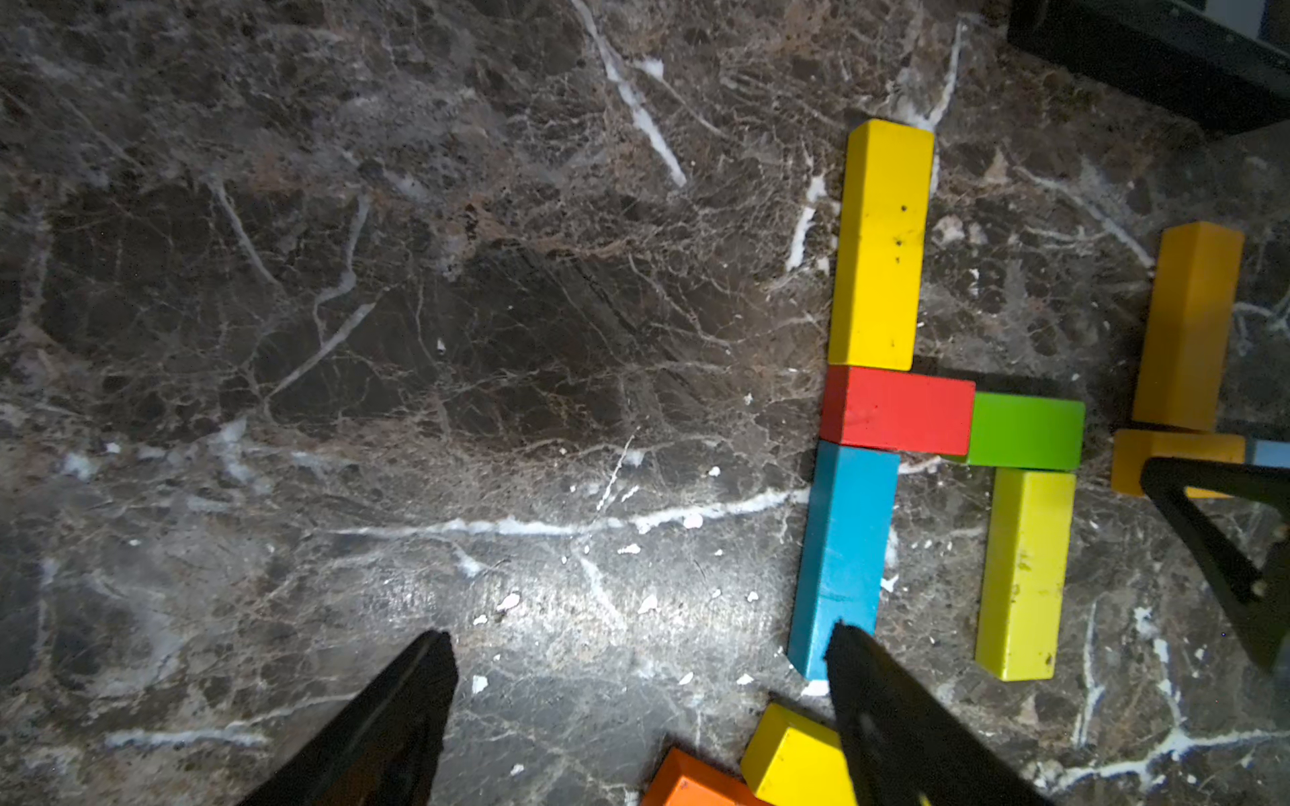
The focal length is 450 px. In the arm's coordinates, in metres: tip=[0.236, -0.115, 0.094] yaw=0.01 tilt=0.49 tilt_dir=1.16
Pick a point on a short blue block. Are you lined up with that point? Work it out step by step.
Short blue block: pixel (853, 491)
Spot straight below the gripper: (590, 525)
Offset right in the picture ≈ 0.104 m
Offset up in the picture ≈ 0.011 m
Picture right, in the arm's axes = (cos(yaw), sin(yaw)) = (cos(0.01), sin(0.01)) = (1.000, 0.010)
Picture up, in the arm's axes = (-sin(yaw), cos(yaw)) = (-0.010, 1.000)
Move = offset right * picture right + offset up * picture up = 0.104 * (1.000, 0.010) + 0.011 * (-0.010, 1.000) = (0.104, 0.012) m
Goal = tip + move = (0.236, -0.115) + (0.104, 0.012) = (0.340, -0.103) m
Length of the move = sqrt(0.104^2 + 0.012^2) = 0.105 m
Lined up (within 0.02 m)? 0.105 >= 0.02, so no
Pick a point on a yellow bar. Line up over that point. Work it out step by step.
Yellow bar: pixel (889, 149)
Spot straight below the gripper: (590, 525)
Offset right in the picture ≈ 0.116 m
Offset up in the picture ≈ 0.137 m
Picture right, in the arm's axes = (cos(yaw), sin(yaw)) = (cos(0.01), sin(0.01)) = (1.000, 0.010)
Picture up, in the arm's axes = (-sin(yaw), cos(yaw)) = (-0.010, 1.000)
Move = offset right * picture right + offset up * picture up = 0.116 * (1.000, 0.010) + 0.137 * (-0.010, 1.000) = (0.115, 0.138) m
Goal = tip + move = (0.236, -0.115) + (0.115, 0.138) = (0.351, 0.023) m
Length of the move = sqrt(0.115^2 + 0.138^2) = 0.180 m
Lined up to begin with (within 0.02 m)? 0.180 >= 0.02, so no
